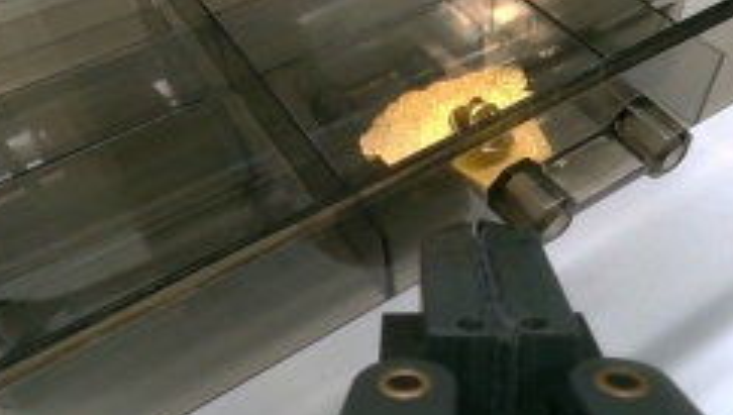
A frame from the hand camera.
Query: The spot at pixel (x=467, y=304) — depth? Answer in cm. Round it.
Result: About 8 cm from the camera.
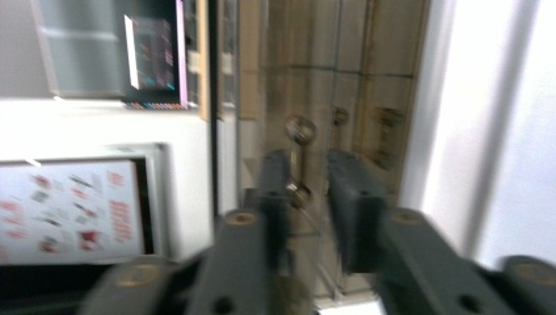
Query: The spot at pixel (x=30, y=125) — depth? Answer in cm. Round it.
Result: About 123 cm from the camera.
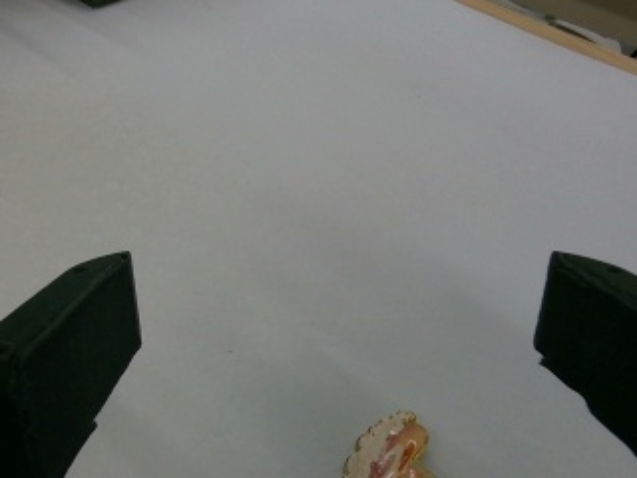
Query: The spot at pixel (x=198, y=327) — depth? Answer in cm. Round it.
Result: About 14 cm from the camera.
